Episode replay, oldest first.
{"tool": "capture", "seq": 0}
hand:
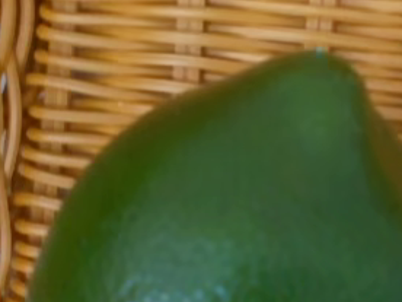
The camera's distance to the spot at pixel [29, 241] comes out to 7 in.
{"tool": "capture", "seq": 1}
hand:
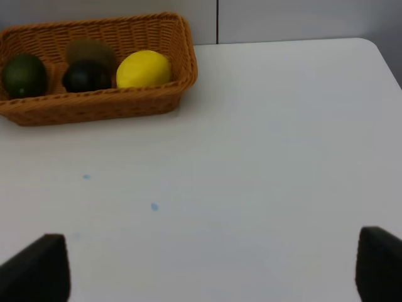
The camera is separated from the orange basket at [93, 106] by 20 in.
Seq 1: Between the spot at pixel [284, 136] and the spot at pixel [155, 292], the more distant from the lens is the spot at pixel [284, 136].
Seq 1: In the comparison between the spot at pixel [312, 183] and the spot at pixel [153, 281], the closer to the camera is the spot at pixel [153, 281].
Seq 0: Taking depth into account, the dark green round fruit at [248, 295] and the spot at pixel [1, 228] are 4 in apart.
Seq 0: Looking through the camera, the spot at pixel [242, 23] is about 7 in away.
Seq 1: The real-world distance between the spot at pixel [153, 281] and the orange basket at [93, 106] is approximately 10 in.
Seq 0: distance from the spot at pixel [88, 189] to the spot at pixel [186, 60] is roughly 3 in
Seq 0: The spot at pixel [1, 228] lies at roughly 7 in from the camera.
